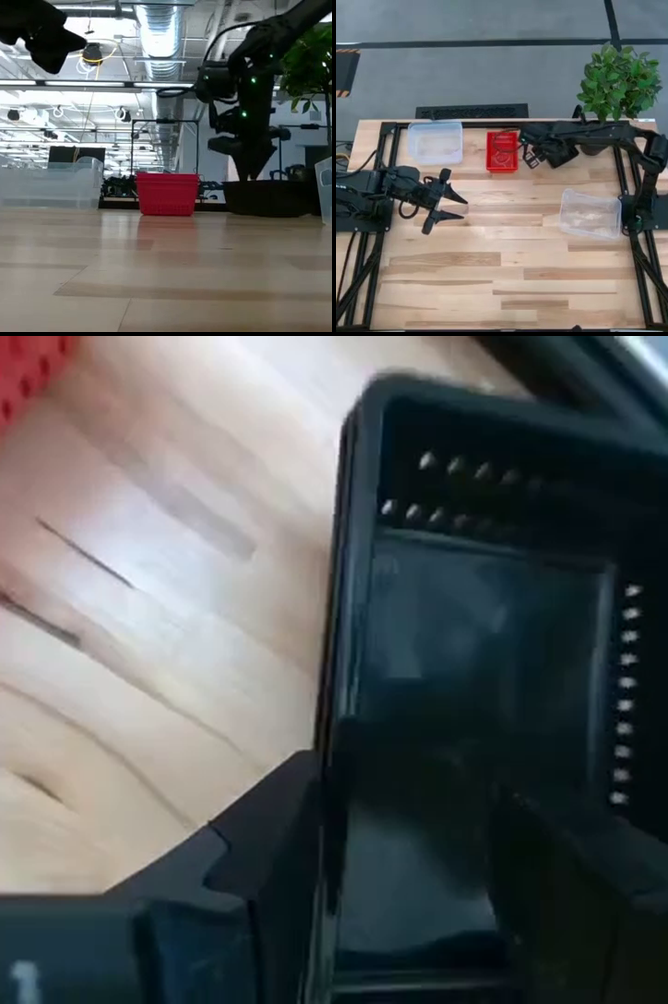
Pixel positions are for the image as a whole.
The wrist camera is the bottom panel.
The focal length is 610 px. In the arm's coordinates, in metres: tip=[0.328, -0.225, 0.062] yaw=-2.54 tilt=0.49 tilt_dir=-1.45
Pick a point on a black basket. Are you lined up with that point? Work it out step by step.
Black basket: at (576, 614)
Spot straight below the gripper: (322, 757)
Gap right in the image ≈ 0.065 m
Gap up in the image ≈ 0.040 m
Image right, in the arm's axes = (cos(yaw), sin(yaw)) = (cos(-2.54), sin(-2.54)) = (-0.824, -0.566)
Image up, in the arm's axes = (-sin(yaw), cos(yaw)) = (0.566, -0.824)
Move = gap right * image right + gap up * image up = 0.065 * (-0.824, -0.566) + 0.040 * (0.566, -0.824) = (-0.031, -0.070) m
New position = tip + move = (0.328, -0.225) + (-0.031, -0.070) = (0.297, -0.295) m
Distance to move = sqrt((-0.031)^2 + (-0.070)^2) = 0.077 m
Lined up (within 0.02 m)? 0.077 >= 0.02, so no
